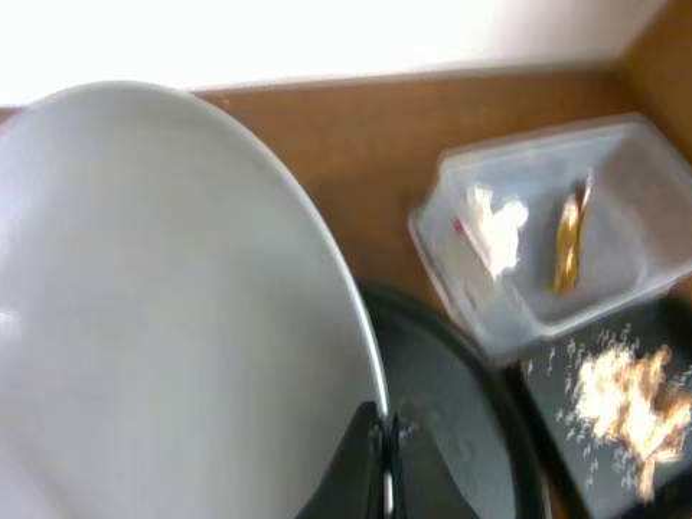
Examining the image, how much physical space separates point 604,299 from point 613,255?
7.1 cm

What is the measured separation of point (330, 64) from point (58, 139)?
0.484 metres

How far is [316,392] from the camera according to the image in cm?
12.4

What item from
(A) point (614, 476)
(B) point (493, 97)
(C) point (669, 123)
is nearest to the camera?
(A) point (614, 476)

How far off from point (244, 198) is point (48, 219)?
73 millimetres

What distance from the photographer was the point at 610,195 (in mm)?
593

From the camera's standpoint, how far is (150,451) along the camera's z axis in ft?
0.489

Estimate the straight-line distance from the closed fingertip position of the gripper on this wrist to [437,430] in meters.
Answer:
0.341

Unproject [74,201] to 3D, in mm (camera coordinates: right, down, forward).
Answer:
(-84, -18, 154)

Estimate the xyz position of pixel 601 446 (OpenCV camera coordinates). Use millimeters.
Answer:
(247, 180, 426)

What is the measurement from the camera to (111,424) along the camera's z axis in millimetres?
155

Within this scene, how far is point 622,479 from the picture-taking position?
414mm

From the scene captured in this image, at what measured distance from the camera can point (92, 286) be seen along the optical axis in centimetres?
15.8

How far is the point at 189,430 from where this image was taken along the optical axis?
0.145 metres

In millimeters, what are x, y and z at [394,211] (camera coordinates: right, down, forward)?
(55, -54, 524)

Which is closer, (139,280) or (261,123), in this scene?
(139,280)

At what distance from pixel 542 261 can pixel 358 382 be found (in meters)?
0.465

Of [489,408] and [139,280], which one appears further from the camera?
[489,408]

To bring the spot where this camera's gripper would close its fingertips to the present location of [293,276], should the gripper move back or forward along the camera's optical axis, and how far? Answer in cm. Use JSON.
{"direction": "forward", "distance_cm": 3.1}

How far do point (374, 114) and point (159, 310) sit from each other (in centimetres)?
49.5

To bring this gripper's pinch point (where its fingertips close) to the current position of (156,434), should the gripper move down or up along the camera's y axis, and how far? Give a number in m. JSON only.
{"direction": "down", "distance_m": 0.020}

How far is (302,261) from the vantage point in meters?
0.123

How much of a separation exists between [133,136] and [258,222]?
0.154 feet

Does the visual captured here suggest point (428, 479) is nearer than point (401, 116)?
Yes

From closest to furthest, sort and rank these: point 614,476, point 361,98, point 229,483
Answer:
point 229,483 < point 614,476 < point 361,98

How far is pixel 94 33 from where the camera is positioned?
17.44 inches

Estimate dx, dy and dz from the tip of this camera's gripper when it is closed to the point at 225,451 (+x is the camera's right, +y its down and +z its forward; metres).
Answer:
(-0.043, 0.022, 0.044)
